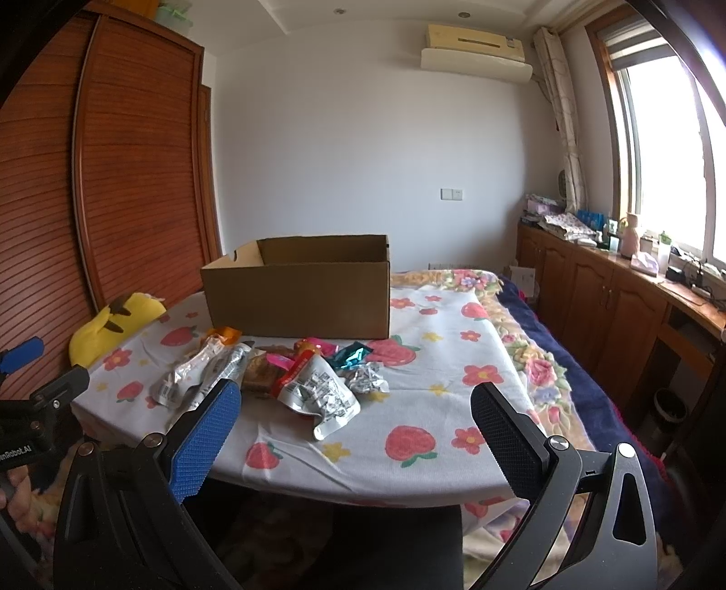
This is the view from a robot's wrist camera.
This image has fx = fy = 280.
### Length of the straight line joining the teal wrapper located at column 351, row 356 and the dark blue cover located at column 563, row 358 in meters? Digits only.
0.77

### For pixel column 511, row 195 and the teal wrapper located at column 351, row 356, whose distance to the camera is larger?
pixel column 511, row 195

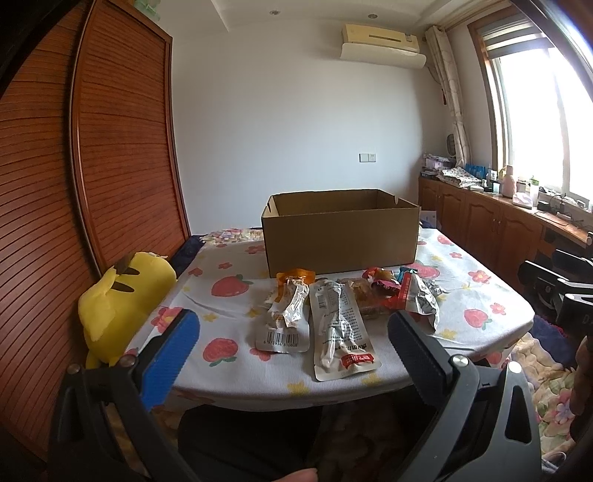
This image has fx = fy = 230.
### Length of the straight line joining the barcode located at column 281, row 339 and the yellow plush toy located at column 122, row 300 in meters? Digits only.
0.54

### For the open brown cardboard box located at column 341, row 232 and pixel column 237, row 207, whose distance to the camera is larger?
pixel column 237, row 207

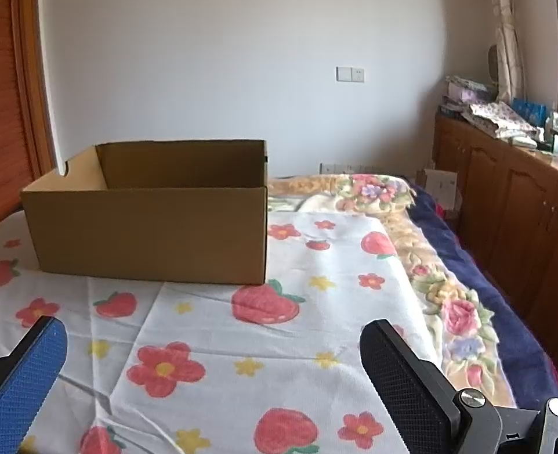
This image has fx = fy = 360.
### Length of the straight line joining the floral blanket located at column 449, row 296 and pixel column 354, row 288 in meters? Digits only.
0.51

### For the floral blanket located at column 449, row 296 and pixel column 511, row 200, whose distance to the camera is larger?
pixel column 511, row 200

